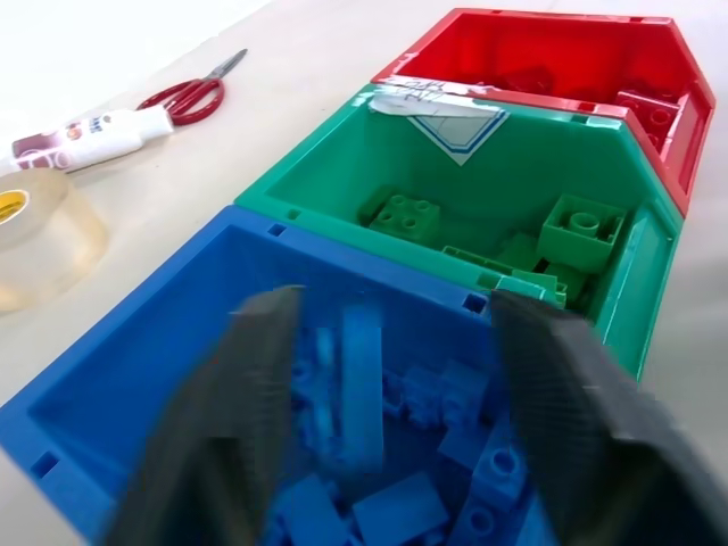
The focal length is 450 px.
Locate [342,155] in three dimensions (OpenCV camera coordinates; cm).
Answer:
(-1.1, -6.4, 23.8)

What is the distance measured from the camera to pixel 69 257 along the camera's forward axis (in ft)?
0.986

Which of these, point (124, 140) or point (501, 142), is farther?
point (124, 140)

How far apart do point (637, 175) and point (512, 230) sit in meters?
0.066

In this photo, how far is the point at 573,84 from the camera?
31.1 centimetres

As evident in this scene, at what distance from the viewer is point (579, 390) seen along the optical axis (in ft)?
0.213

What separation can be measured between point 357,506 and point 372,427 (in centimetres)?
2.9

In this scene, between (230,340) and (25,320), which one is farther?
(25,320)

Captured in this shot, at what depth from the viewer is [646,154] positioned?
0.206 meters

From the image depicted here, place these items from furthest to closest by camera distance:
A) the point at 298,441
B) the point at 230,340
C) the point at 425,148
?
the point at 425,148 > the point at 298,441 > the point at 230,340

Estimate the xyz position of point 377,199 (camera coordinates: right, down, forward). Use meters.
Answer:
(0.008, -0.045, 0.268)

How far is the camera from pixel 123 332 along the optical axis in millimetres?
164

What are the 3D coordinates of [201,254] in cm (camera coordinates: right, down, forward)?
(-6.5, -0.8, 18.1)

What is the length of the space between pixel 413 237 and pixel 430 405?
91 millimetres

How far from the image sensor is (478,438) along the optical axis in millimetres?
166

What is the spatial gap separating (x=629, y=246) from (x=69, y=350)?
22.3 cm

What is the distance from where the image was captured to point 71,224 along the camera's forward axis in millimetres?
297

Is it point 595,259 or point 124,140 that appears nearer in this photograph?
point 595,259

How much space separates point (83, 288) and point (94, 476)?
220mm

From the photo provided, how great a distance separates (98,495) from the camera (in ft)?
0.402

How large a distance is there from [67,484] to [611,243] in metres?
0.222

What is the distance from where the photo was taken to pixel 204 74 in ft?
1.769

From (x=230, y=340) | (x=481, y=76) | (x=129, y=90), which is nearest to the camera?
(x=230, y=340)
